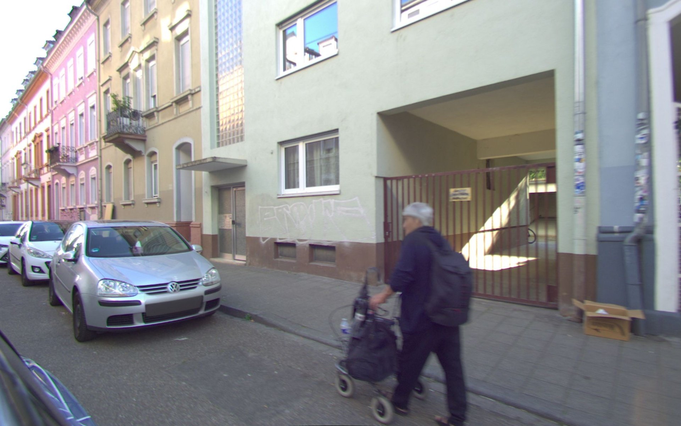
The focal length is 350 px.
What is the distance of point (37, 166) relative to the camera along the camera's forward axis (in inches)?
1125

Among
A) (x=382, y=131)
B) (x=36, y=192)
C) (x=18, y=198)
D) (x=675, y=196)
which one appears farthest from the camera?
(x=18, y=198)

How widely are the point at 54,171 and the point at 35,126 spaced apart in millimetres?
12590

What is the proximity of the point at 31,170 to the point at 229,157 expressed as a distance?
3115 centimetres

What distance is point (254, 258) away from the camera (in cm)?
901

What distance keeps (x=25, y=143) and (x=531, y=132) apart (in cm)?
4148

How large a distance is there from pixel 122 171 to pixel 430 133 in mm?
13649

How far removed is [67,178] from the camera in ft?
71.3

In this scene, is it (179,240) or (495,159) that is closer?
(179,240)

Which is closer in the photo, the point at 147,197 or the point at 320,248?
the point at 320,248

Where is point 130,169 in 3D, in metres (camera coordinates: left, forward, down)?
(8.88, 15.36, -1.80)

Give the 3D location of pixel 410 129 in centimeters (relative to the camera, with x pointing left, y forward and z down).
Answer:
(-156, 732, -165)

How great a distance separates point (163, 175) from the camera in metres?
12.7

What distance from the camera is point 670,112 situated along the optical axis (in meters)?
3.89

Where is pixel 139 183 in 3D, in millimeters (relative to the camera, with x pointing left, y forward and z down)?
(7778, 14090, -1104)

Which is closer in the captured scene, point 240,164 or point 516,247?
point 240,164

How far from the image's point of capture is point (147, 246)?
5.41 m

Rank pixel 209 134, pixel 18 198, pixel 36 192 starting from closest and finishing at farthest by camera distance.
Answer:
pixel 209 134, pixel 36 192, pixel 18 198

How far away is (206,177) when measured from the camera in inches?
419

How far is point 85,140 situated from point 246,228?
1548 centimetres

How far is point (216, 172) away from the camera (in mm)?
10265

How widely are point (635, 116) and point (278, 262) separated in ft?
22.3

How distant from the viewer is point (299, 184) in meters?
8.44
